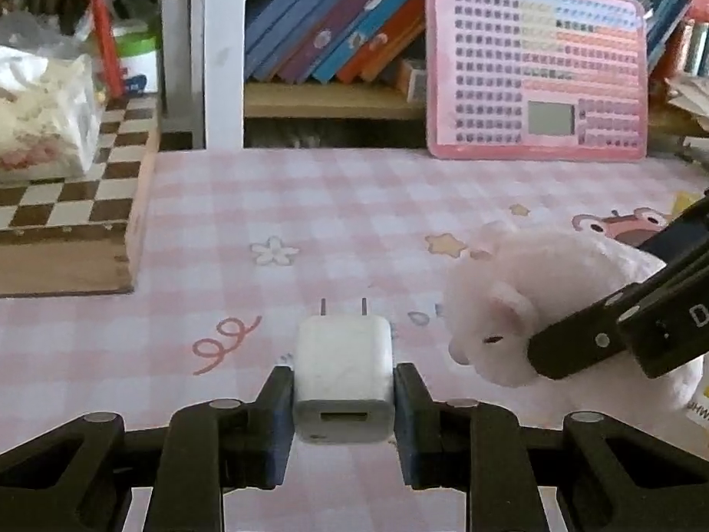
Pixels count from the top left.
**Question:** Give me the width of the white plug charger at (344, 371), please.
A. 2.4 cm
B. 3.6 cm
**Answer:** A

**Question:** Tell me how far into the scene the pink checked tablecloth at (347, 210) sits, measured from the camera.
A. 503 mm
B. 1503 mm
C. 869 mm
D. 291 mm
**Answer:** A

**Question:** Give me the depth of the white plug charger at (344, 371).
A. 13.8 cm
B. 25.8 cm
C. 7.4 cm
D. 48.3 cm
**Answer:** A

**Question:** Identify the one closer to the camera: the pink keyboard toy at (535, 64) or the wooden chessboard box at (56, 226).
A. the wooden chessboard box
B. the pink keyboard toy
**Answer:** A

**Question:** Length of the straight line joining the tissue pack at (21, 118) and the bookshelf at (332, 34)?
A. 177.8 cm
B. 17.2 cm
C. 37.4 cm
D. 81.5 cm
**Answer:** C

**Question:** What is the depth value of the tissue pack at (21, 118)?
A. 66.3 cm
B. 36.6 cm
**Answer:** B

